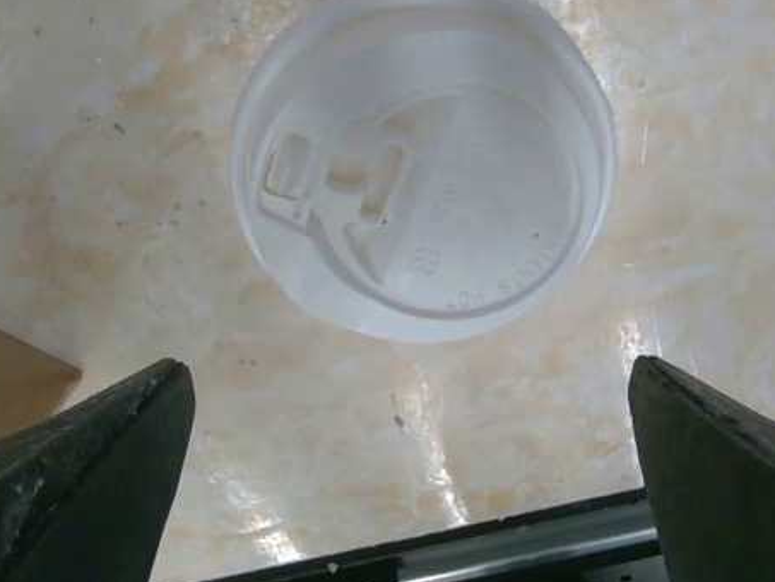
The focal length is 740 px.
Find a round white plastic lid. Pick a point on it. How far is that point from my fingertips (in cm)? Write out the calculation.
Where the fingertips would meet: pixel (410, 371), depth ≈ 14.9 cm
Round white plastic lid: pixel (426, 134), depth ≈ 15.6 cm
Forward = object depth - fingertip depth = 15.6 - 14.9 = 0.7 cm
Right of the fingertips ≈ 0.3 cm
Down from the fingertips ≈ -4.9 cm
Distance = sqrt(forward^2 + right^2 + down^2) = sqrt(0.7^2 + 0.3^2 + (-4.9)^2) = 5.0 cm
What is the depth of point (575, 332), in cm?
33.7
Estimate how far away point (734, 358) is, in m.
0.350
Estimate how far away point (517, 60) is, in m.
0.150
